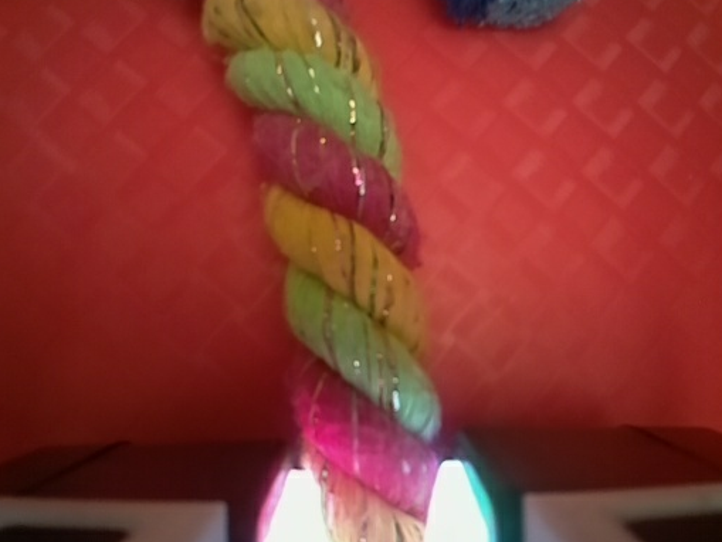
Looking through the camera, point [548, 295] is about 7.2 cm away.
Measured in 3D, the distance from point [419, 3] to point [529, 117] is 2.5 cm.
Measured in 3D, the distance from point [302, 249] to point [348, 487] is 3.3 cm.
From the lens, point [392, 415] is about 6.2 cm away.
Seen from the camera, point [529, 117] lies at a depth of 7.5 cm.
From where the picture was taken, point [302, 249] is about 6.4 cm away.
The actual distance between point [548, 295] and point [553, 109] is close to 3.0 cm.
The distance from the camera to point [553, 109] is 7.5 cm.
